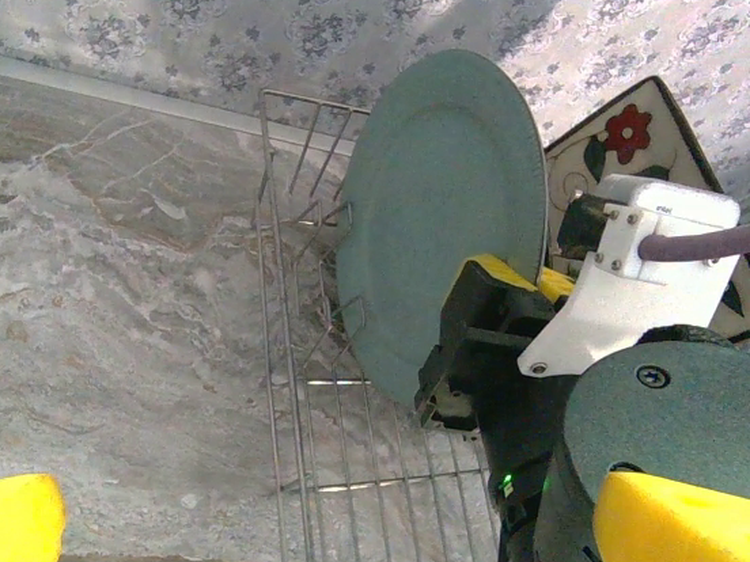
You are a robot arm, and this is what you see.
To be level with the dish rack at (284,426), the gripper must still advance 26.8 centimeters.
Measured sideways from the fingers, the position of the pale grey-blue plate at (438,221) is 6.9 centimeters right.
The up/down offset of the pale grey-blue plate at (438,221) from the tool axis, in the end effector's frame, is 2.7 centimeters down.
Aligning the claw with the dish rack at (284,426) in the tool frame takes 3.4 centimeters left and 19.7 centimeters down.
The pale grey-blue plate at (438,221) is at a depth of 33.7 centimeters.
